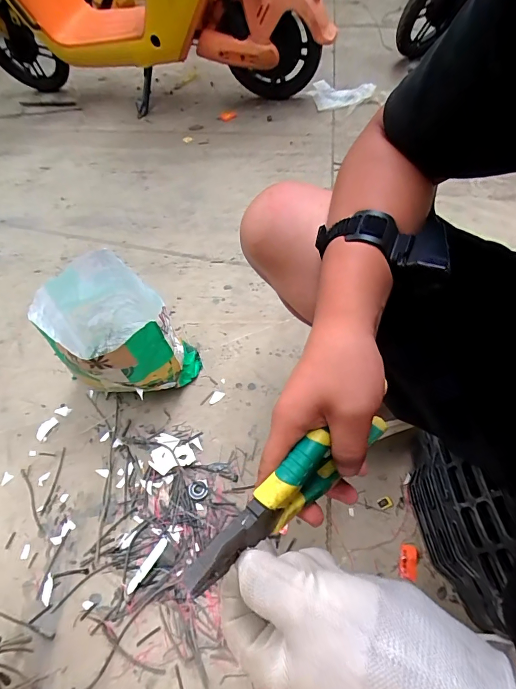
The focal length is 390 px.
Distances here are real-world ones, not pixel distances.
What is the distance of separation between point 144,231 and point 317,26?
3.095 ft

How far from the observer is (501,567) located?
1.544 ft

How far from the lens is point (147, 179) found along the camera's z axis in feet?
4.322

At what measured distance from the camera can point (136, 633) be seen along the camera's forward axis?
59.7cm

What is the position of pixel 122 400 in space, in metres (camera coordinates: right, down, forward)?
(-0.293, 0.121, 0.833)

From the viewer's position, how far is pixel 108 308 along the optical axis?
32.65 inches

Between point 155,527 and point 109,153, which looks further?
point 109,153

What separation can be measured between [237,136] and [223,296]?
2.652ft

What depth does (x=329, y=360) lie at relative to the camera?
26.4 centimetres

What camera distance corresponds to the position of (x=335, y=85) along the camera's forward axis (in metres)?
1.649

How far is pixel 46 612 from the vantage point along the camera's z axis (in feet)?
2.034

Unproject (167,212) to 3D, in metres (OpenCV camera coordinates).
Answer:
(-0.282, -0.412, 1.204)

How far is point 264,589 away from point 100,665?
0.569 meters

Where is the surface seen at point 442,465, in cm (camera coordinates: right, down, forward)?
(27.7, 18.1, 58.0)

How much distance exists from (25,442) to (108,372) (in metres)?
0.312

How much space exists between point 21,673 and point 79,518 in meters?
0.216

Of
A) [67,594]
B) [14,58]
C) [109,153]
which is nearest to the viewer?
[67,594]

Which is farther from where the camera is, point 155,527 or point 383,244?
point 155,527

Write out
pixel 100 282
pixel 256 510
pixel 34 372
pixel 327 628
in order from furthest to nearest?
pixel 34 372 > pixel 100 282 > pixel 256 510 > pixel 327 628

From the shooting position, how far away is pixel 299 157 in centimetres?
132.9

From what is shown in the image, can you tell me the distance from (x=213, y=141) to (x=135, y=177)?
339 millimetres

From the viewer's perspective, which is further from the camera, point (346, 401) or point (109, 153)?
point (109, 153)

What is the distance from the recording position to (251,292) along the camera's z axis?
98.0cm
